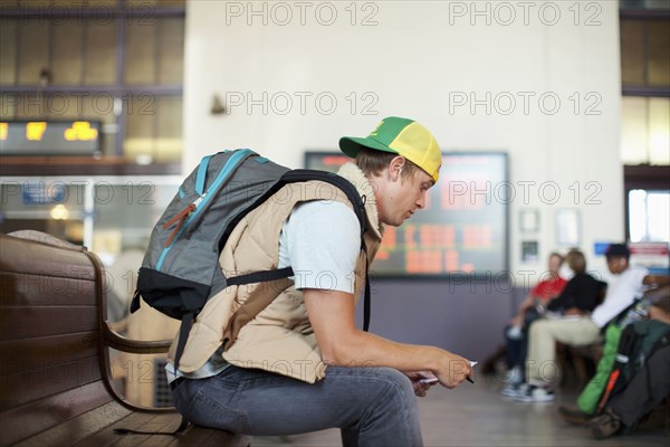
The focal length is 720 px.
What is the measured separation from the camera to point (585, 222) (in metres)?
6.72

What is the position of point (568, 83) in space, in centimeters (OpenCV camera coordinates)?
(229, -137, 702)

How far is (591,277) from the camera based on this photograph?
5875 mm

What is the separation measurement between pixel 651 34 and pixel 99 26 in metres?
5.47

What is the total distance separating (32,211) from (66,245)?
218 inches

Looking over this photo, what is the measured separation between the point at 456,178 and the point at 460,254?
0.72 metres

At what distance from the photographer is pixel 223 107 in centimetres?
687

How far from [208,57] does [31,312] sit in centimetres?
583

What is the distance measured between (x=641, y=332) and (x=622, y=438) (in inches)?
24.3

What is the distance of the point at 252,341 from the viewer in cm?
139

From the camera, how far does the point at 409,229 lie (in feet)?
22.0

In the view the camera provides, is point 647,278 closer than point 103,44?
Yes

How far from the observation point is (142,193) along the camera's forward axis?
6.95 metres

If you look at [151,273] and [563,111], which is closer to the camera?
[151,273]

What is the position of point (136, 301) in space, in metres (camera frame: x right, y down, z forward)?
(-0.43, 0.17, 1.57)

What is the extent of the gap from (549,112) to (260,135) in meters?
2.81

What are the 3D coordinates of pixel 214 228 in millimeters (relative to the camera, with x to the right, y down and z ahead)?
(-242, 10, 1447)

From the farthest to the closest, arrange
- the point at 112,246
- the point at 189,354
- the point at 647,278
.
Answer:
the point at 112,246, the point at 647,278, the point at 189,354

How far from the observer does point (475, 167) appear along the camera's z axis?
22.4 feet

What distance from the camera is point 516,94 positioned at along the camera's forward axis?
700 centimetres

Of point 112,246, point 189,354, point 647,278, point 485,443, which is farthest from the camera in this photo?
point 112,246

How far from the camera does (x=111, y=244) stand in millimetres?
6754
